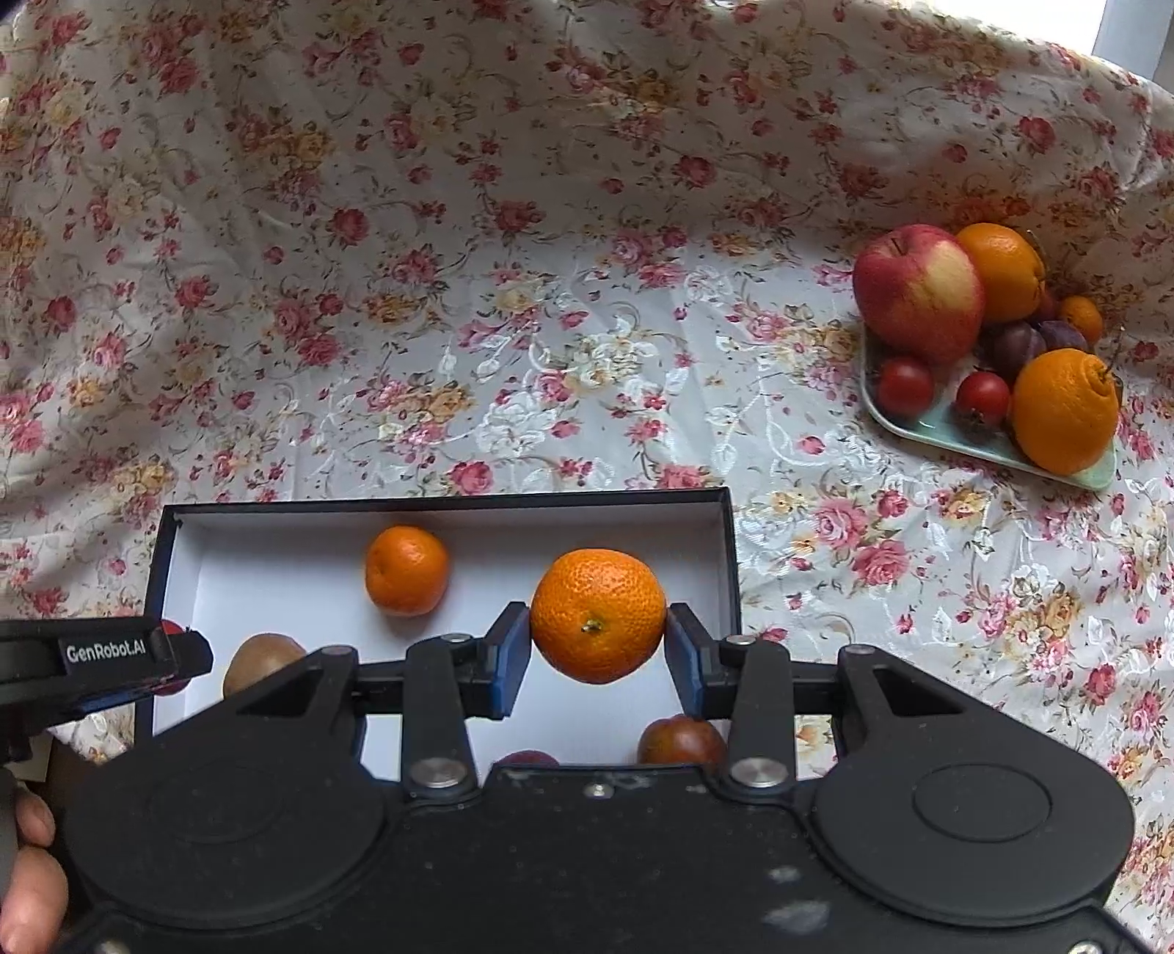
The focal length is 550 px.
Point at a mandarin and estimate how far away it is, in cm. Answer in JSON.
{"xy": [596, 607], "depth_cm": 12.8}
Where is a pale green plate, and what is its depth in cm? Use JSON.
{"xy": [935, 428], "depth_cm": 25.7}
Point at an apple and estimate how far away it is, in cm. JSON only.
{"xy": [915, 282], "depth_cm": 22.2}
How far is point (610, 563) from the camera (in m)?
0.14
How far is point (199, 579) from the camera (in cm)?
27.4
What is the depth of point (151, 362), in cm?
26.2
